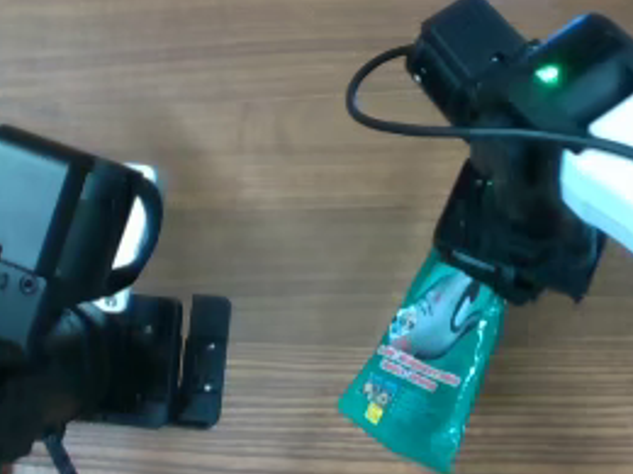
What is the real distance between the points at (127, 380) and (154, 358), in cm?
1.7
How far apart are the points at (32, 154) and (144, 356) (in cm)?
15.1
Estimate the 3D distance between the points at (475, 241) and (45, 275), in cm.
32.7
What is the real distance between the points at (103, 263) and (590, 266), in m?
0.332
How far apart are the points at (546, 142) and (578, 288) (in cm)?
18.2
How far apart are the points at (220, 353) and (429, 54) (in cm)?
20.5
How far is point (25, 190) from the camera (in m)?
0.417
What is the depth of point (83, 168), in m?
0.432
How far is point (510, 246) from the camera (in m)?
0.661
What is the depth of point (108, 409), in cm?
54.2
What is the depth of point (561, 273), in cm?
68.1
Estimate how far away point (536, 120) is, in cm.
51.0
